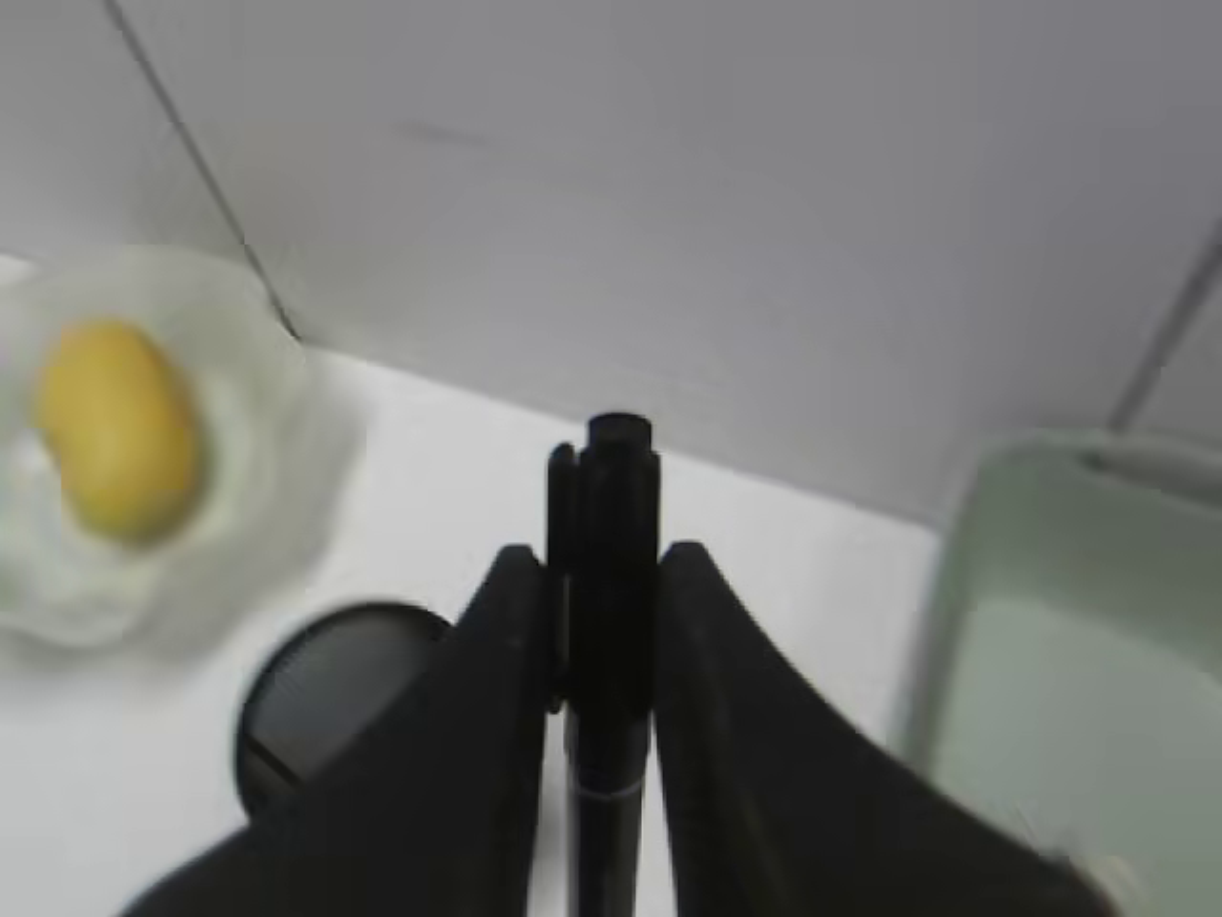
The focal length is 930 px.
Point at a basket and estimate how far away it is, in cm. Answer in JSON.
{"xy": [1070, 652], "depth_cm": 37.1}
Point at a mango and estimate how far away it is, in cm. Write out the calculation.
Pixel: (121, 426)
Edges: (83, 324), (161, 535)
Size in pixels = √((161 - 83)² + (535 - 324)²) = 225 px
True size ≈ 10.4 cm
Depth = focal length × true size / size in pixels = 930 × 10.4 / 225 = 43.0 cm
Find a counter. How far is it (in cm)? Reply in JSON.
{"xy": [461, 476], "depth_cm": 43.3}
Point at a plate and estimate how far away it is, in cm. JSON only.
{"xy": [289, 411], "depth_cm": 45.6}
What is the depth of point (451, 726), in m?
0.079
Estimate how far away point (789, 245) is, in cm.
32.3
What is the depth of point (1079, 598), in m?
0.382
